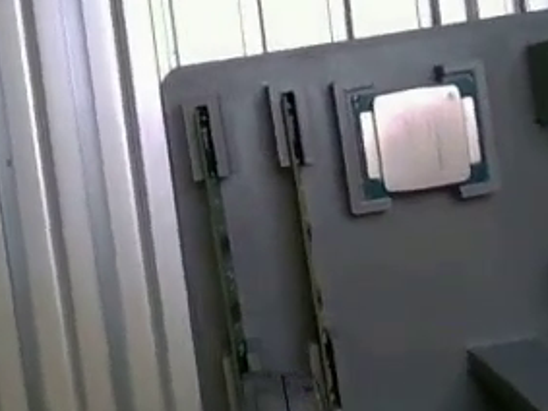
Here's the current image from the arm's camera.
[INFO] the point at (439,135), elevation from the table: 1 inch
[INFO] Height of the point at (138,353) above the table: 0 inches
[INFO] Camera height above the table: 14 inches
